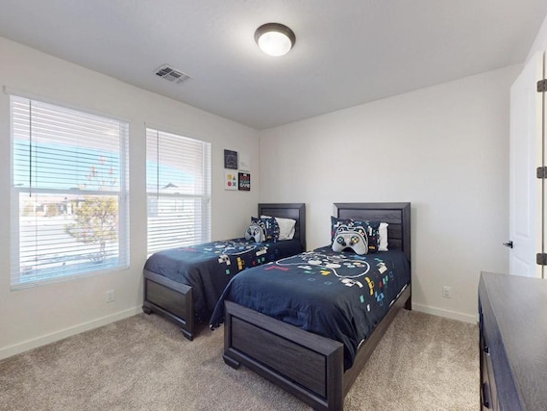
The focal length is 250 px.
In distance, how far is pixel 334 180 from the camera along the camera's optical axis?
138 inches

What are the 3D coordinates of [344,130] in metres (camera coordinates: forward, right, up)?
(3.41, 0.96, 1.01)

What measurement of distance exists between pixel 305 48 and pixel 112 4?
140cm

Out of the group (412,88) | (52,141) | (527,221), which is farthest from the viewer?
(412,88)

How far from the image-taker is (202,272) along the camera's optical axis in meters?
2.34

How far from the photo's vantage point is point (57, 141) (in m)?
2.30

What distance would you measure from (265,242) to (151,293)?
1.49 metres

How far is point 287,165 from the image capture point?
4004 mm

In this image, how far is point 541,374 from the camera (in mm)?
462

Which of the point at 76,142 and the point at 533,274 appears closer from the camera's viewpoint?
the point at 533,274

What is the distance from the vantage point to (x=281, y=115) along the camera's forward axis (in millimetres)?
3701

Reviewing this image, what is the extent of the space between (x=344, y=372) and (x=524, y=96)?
7.64ft

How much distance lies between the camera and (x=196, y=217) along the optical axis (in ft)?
11.5

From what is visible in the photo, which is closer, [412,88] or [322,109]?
[412,88]

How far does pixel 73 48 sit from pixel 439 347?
3961 mm

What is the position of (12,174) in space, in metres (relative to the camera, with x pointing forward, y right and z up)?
(2.07, -2.14, 0.25)

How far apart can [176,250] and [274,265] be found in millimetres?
1288

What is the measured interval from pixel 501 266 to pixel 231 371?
2.63 m

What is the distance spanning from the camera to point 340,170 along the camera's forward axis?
136 inches

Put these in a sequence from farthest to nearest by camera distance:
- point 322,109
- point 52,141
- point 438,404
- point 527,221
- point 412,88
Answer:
point 322,109 > point 412,88 > point 52,141 > point 527,221 > point 438,404

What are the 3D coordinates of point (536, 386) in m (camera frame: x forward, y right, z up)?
(0.43, 0.45, -0.31)

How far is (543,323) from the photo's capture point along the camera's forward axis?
0.67 m

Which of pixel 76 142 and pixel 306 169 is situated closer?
pixel 76 142
